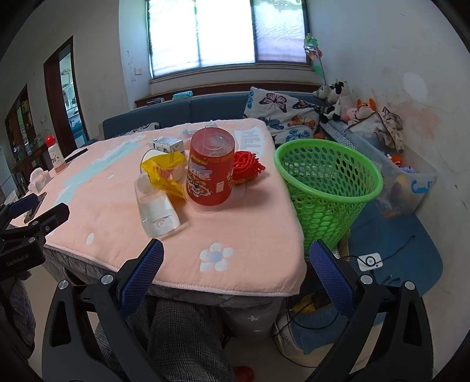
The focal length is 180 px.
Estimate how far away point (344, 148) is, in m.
0.439
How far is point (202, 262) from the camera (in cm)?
21.6
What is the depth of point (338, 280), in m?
0.070
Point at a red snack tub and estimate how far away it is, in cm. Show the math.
Location: (210, 176)
Edge pixels: (188, 166), (233, 171)
Size in pixels = √((233 − 188)² + (171 − 166)²) = 45 px
Real size ≈ 6.0 cm
Depth = focal length × real size / size in pixels = 180 × 6.0 / 45 = 24.0 cm
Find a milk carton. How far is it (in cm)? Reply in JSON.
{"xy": [166, 145], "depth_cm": 38.4}
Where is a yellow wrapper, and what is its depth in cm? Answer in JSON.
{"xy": [164, 173], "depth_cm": 28.9}
